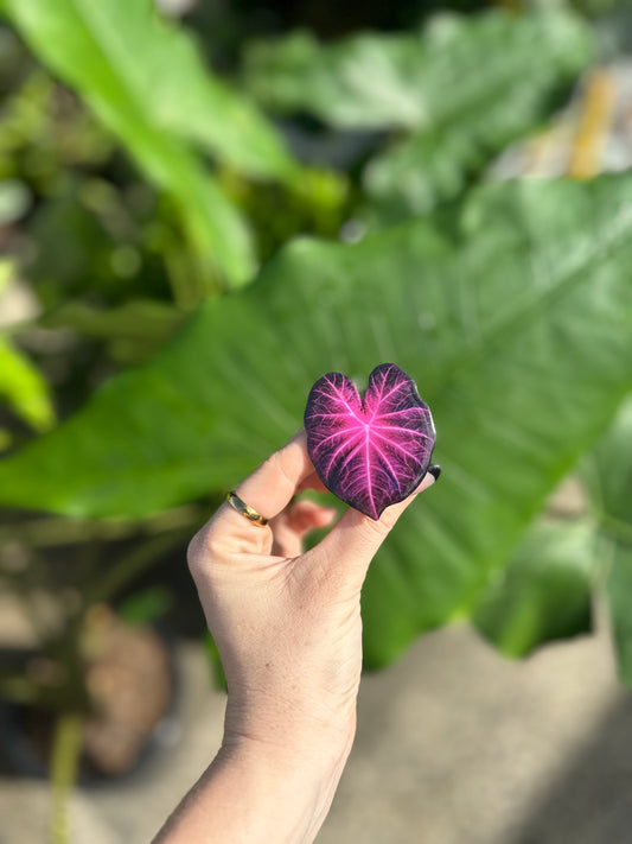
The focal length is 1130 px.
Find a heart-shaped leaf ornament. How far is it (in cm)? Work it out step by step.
Pixel: (369, 437)
Opposite edges: (345, 375), (378, 518)
Apparent size = sqrt((378 - 345)^2 + (518 - 375)^2) = 147 px
Physical size ≈ 4.7 cm
Distance from the camera = focal length * physical size / apparent size = 1130 * 4.7 / 147 = 36.1 cm
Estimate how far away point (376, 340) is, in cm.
52.3
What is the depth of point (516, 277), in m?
0.514
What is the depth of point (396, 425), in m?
0.365
